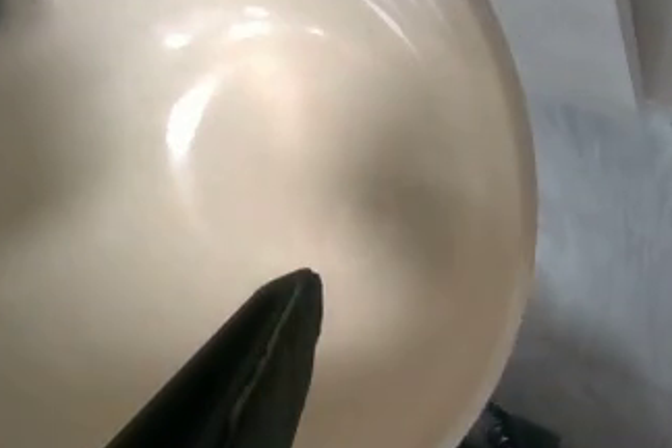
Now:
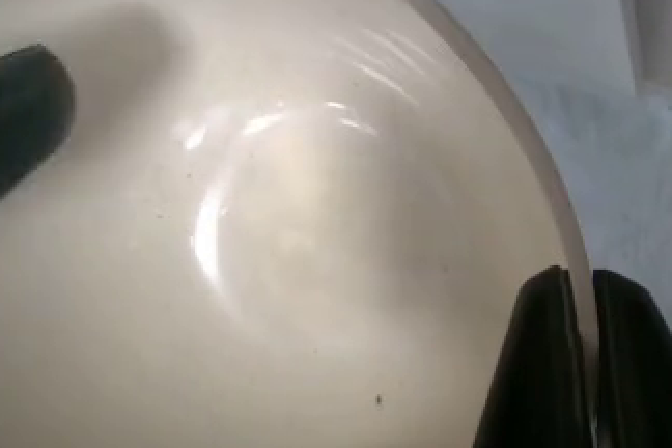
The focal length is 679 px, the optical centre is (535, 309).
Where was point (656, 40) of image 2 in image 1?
[659, 59]
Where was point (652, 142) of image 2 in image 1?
[655, 156]
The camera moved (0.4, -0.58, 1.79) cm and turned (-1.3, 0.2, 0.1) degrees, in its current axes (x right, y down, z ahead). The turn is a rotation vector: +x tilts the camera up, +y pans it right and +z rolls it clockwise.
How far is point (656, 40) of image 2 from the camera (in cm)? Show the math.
Match in image 1: (659, 59)
Lens distortion: small
Corrected for the turn = (659, 59) rotated by (1.3, -0.2, -0.1) degrees = (657, 41)
Parallax in x = 657 - 656 = 1 px, too small to triangulate
Estimated depth ≈ 53.3 cm
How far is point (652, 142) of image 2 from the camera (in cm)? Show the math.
Match in image 1: (655, 156)
Lens distortion: small
Corrected for the turn = (655, 156) rotated by (1.3, -0.2, -0.1) degrees = (653, 140)
Parallax in y = 140 - 142 = -2 px, too small to triangulate
Estimated depth ≈ 68.7 cm
